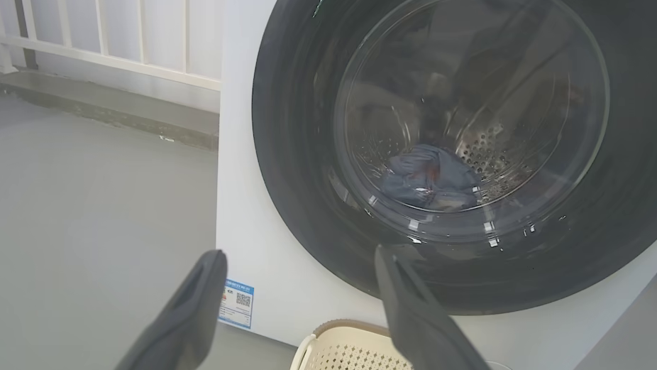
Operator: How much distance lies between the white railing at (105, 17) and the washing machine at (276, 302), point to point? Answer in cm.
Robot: About 133.3 centimetres
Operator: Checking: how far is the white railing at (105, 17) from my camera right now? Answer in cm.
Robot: About 129.6 centimetres
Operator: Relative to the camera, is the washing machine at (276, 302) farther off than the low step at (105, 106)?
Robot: No
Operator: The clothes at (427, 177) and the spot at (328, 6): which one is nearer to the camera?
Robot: The spot at (328, 6)
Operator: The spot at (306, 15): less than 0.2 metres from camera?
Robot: No
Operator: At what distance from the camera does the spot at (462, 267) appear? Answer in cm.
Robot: About 45.1 centimetres
